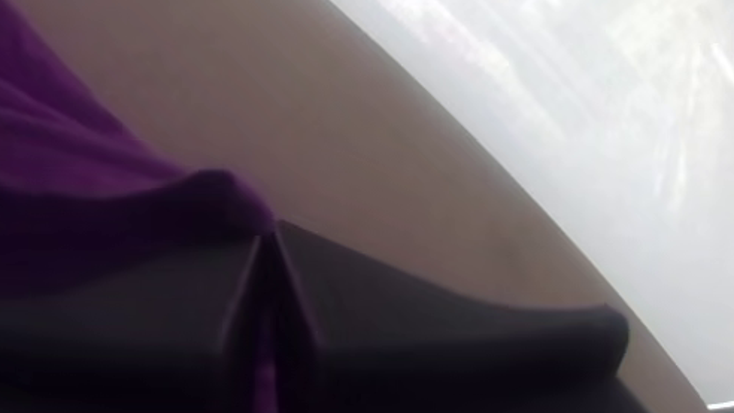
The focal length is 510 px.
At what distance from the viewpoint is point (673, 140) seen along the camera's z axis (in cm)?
43.0

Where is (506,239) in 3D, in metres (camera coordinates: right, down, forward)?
(0.075, 0.019, 0.268)

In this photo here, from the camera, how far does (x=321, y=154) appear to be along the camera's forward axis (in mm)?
233

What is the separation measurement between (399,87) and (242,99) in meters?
0.086

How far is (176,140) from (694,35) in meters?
0.405

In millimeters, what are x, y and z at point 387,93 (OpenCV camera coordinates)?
(11, -58, 259)

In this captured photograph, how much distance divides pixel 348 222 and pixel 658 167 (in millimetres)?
382

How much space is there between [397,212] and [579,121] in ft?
1.055

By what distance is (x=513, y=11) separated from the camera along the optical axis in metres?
0.441

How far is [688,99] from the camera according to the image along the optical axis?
0.393 metres

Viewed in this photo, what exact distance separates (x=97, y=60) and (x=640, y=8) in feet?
1.335

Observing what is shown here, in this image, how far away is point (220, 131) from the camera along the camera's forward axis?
8.41 inches

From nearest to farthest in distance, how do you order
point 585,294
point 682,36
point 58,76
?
point 58,76
point 585,294
point 682,36

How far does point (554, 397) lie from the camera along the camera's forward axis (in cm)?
4.5

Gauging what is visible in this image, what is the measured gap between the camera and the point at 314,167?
0.229 metres

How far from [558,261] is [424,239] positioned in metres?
0.092

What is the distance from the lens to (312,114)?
0.236m

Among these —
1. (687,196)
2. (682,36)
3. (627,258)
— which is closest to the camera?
(682,36)

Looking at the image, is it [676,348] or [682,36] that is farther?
[676,348]

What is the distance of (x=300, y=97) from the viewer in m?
0.236

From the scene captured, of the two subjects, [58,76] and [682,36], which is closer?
[58,76]

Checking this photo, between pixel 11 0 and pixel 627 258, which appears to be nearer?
pixel 11 0

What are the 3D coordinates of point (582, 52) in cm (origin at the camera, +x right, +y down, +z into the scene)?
(20.3, -12.9, 42.9)
